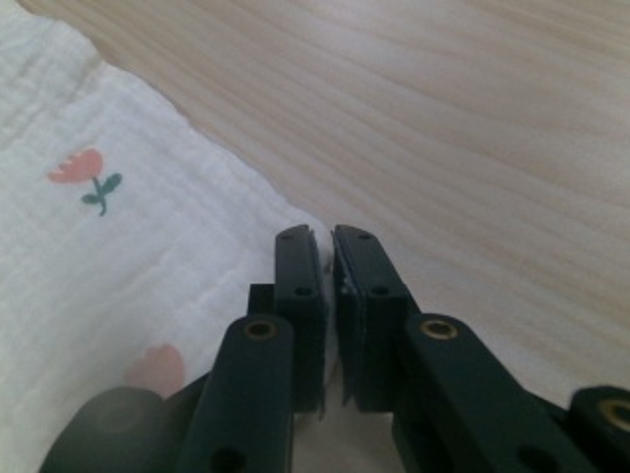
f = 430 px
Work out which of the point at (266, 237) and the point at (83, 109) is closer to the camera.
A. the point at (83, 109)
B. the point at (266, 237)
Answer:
B
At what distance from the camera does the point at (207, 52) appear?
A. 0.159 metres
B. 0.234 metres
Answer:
A
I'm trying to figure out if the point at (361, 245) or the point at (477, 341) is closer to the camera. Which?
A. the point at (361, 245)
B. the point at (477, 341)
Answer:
B
